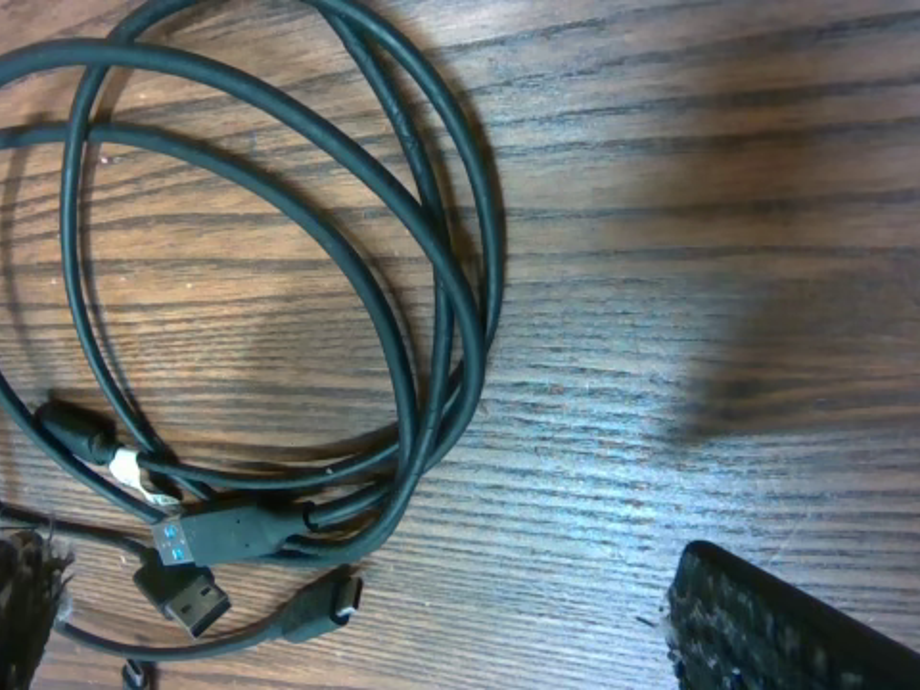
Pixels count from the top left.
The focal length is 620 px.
[request] side-to-side offset of the coil at (436, 288) from fingertips
Measure in inches. Answer in JSON. Count left as positive.
[reply] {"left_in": -0.4}
[request] Estimate the distance from the camera to the coil at (436, 288). Measure in inches. Answer in JSON.
[reply] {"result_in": 4.5}
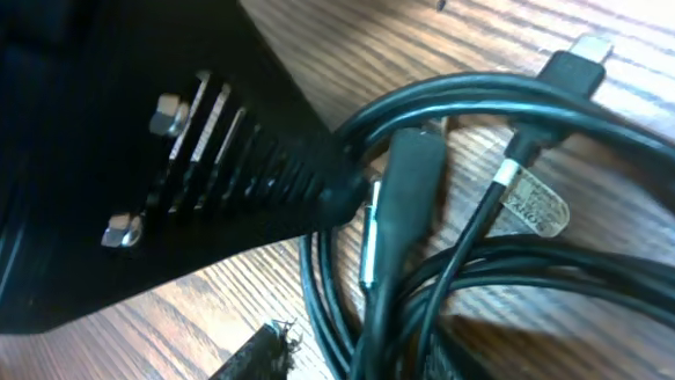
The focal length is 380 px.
[request] side-to-side offset of the small white label at (534, 207) from fingertips
Measure in inches. Answer in JSON. Positive means left.
[reply] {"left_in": -1.7}
[request] Estimate the distance from the camera to the small white label at (534, 207). Measure in inches. Answer in JSON.
[reply] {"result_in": 3.7}
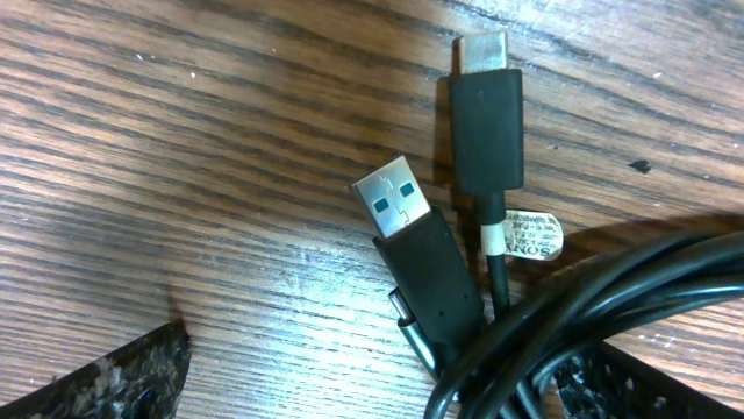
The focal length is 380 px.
[request] side-to-side offset of the slimmer plug at (486, 111) from fingertips
Measure in inches. Answer in JSON. Use signs: + is left.
[reply] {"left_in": -0.8}
[request] Estimate the distance from the camera to the slimmer plug at (486, 111). Measure in inches. Answer in JSON.
[reply] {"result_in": 2.7}
